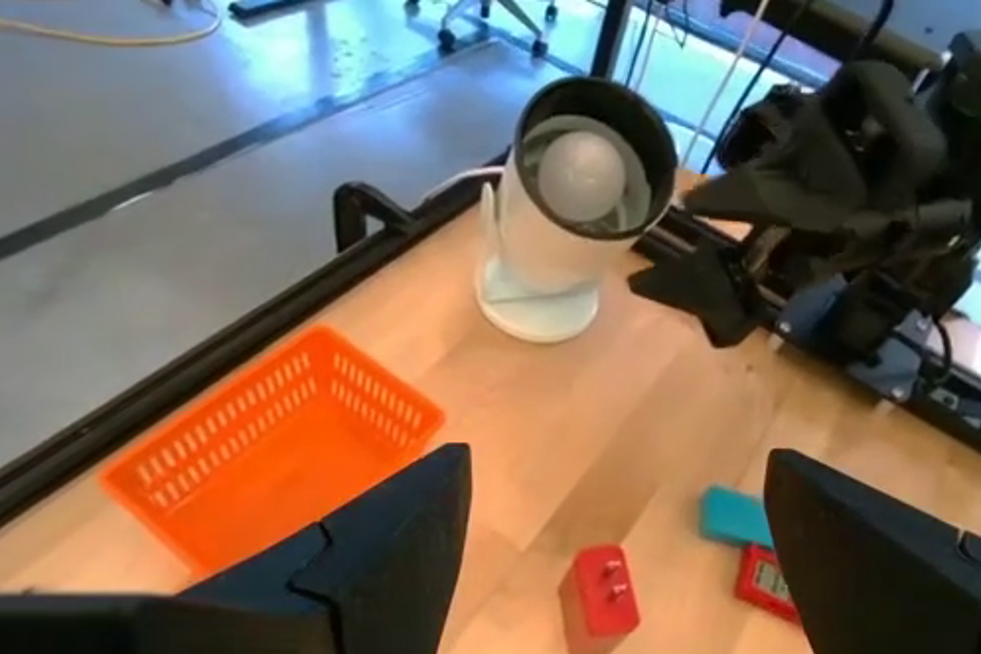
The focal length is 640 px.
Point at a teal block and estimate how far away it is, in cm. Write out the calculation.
Position in the image: (733, 520)
Edges: (735, 544), (740, 495)
Span in pixels = √((740 - 735)² + (544 - 495)²) = 49 px
Real span ≈ 3.4 cm
Distance from the camera = focal length · real span / span in pixels = 640 · 3.4 / 49 = 44.4 cm
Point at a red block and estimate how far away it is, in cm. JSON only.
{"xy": [597, 589], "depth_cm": 34.4}
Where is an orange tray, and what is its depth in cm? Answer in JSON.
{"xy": [310, 425], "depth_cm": 43.1}
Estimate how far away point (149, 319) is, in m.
1.491
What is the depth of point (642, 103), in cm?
40.9
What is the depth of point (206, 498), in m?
0.383
